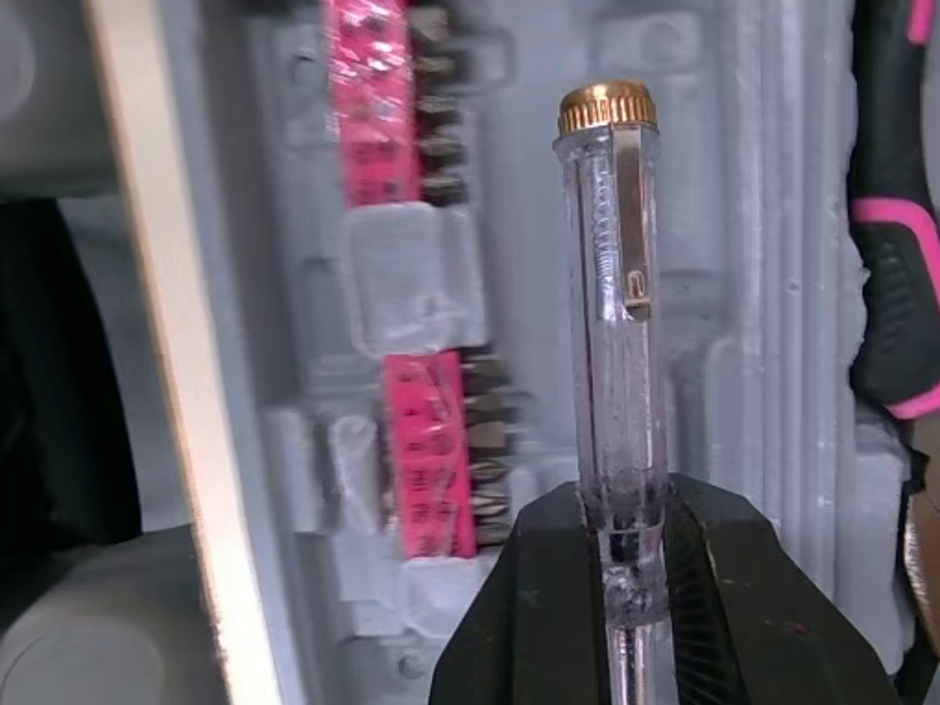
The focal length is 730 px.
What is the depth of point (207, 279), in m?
0.158
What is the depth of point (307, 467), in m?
0.172
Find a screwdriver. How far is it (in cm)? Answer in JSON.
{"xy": [604, 146], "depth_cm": 8.8}
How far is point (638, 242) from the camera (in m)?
0.091
